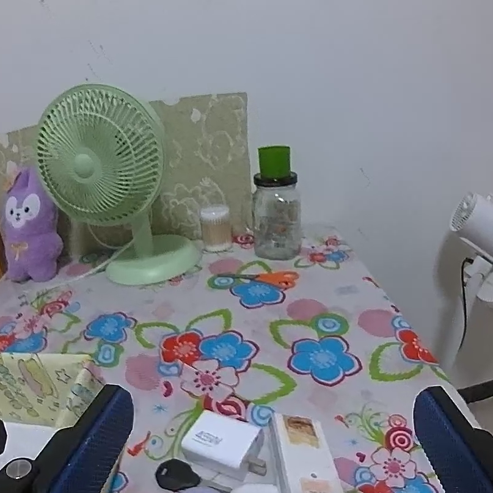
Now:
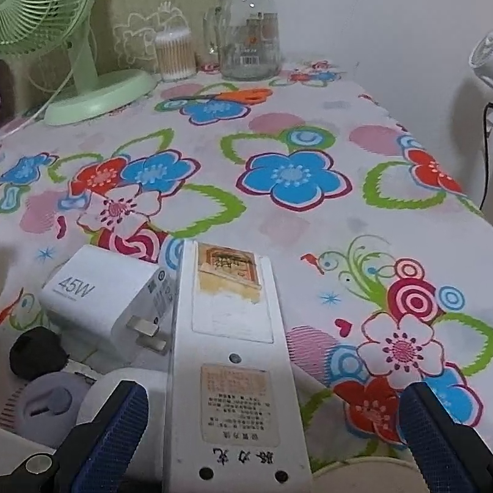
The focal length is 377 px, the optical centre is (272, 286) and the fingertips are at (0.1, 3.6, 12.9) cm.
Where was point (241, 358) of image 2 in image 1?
[316, 475]
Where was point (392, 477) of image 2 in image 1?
out of view
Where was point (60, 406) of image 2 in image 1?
out of view
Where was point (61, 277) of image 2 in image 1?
[195, 430]
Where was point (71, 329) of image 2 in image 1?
[201, 461]
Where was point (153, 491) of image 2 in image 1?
out of view
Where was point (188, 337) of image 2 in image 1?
[290, 466]
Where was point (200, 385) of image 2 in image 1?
[302, 488]
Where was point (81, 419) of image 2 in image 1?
out of view
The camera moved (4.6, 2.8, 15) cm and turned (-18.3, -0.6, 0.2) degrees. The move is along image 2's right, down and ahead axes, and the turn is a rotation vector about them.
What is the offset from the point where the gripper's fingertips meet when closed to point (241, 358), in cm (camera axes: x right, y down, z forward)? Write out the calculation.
Match in image 1: (316, 475)
Lens distortion: too large to triangulate
Depth: about 13.1 cm
Right of the camera = (x - centre x) * depth / focal length = (241 - 272) * 13.1 / 377 = -1.1 cm
Down from the camera = (y - centre y) * depth / focal length = (358 - 286) * 13.1 / 377 = 2.5 cm
Offset = (right, down, depth) - fingertips = (-1.1, 2.5, 13.1) - (0.1, 3.6, 12.9) = (-1.2, -1.1, 0.2) cm
Between the fingers? maybe
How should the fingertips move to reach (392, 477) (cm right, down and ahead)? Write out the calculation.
Match in image 1: out of view, so can't triangulate
Depth: about 11.8 cm
Right of the camera: about 4.3 cm
Down from the camera: about 6.9 cm
Offset = (right, down, depth) - fingertips = (4.3, 6.9, 11.8) - (0.1, 3.6, 12.9) = (4.2, 3.3, -1.1) cm
Between the fingers? no
